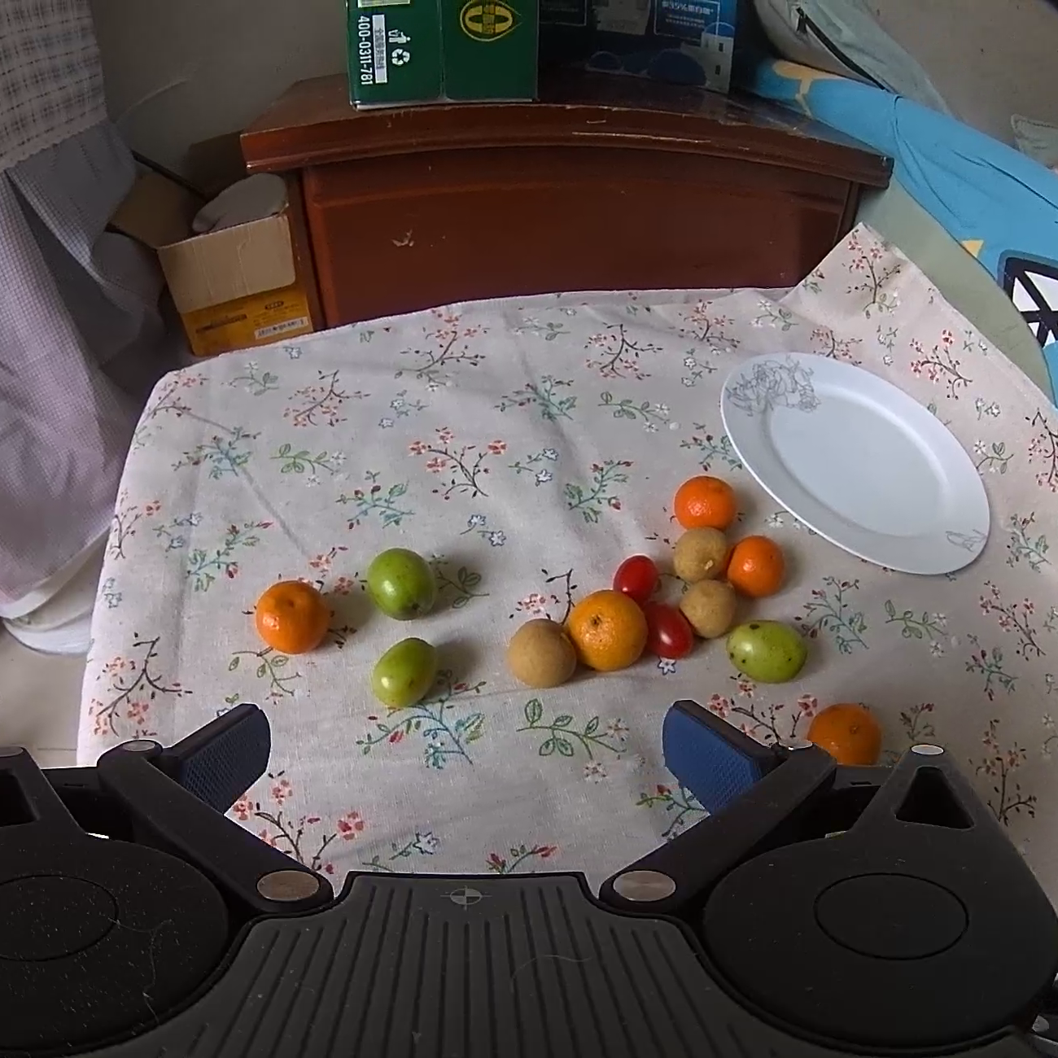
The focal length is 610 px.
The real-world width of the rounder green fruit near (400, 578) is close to 3 cm.
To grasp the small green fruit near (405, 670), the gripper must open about 3 cm.
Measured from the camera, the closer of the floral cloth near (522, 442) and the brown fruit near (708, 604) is the brown fruit.
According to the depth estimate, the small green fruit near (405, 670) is 24 cm from the camera.
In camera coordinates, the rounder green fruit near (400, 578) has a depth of 26 cm.
